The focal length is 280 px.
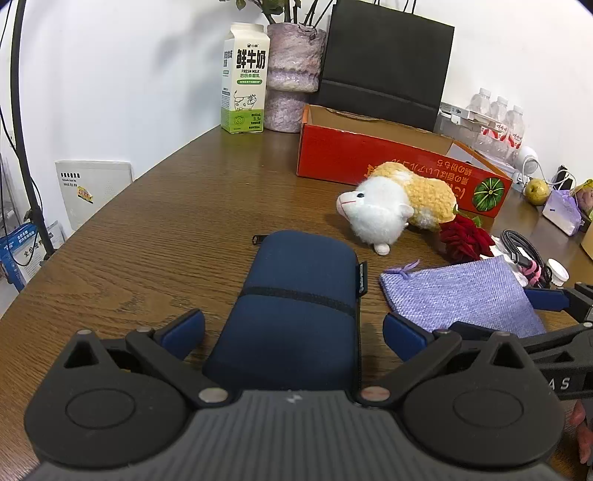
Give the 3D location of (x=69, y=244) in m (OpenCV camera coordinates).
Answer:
(-0.206, -0.002, 0.190)

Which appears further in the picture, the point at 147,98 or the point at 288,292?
the point at 147,98

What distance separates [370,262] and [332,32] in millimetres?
479

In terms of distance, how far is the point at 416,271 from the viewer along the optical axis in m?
0.211

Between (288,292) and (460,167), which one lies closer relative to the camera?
(288,292)

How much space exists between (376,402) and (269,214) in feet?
0.741

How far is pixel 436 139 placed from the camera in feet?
1.637

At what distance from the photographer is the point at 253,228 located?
24.4 centimetres

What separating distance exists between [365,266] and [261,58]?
0.467 meters

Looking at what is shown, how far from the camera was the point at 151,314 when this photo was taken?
0.504 ft

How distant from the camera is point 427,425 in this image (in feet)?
0.148

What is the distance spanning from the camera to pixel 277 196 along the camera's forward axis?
30.2 centimetres

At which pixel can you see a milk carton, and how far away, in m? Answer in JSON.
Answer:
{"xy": [243, 77], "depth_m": 0.443}

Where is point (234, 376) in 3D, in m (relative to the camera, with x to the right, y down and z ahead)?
(-0.026, 0.054, 0.105)

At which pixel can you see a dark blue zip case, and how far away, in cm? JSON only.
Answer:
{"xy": [296, 296], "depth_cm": 13.9}

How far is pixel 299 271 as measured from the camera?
0.155 m

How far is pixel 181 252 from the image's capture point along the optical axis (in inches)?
8.08

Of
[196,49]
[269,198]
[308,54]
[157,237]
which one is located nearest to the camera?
[157,237]

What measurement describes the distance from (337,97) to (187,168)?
1.112 ft
